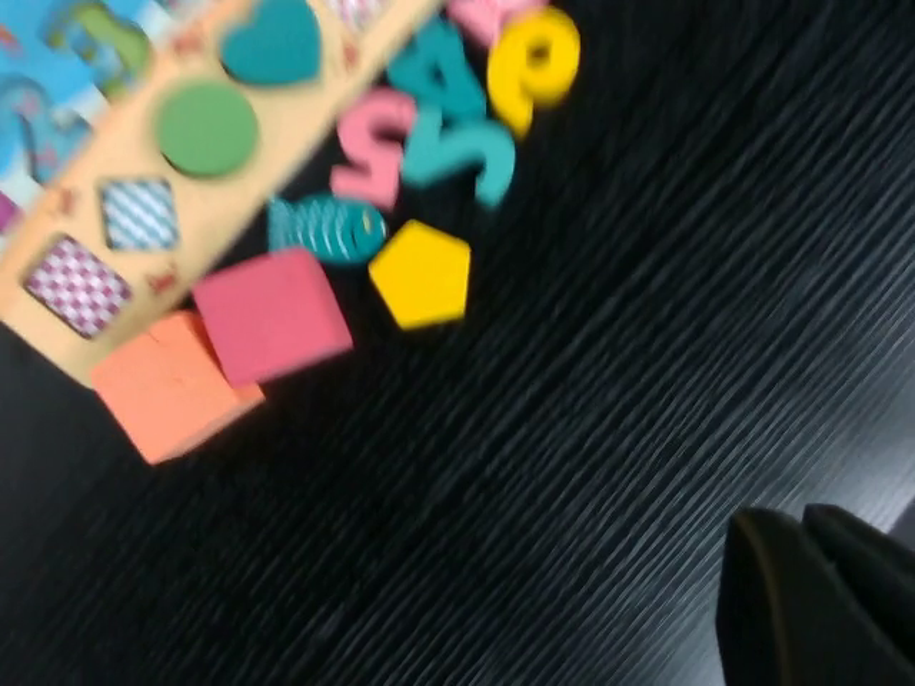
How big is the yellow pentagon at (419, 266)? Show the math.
Actual span ≈ 3.7 cm
Edge pixels: (419, 222), (419, 327)
Apparent span = 327 - 222 = 105 px
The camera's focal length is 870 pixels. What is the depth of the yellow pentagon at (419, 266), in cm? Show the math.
Depth = focal length * actual span / apparent span = 870 * 3.7 / 105 = 30.7 cm
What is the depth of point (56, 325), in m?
0.31
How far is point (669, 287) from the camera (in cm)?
30.2
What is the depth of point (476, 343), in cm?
30.2
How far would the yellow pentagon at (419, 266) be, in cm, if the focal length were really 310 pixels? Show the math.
Depth = focal length * actual span / apparent span = 310 * 3.7 / 105 = 10.9 cm
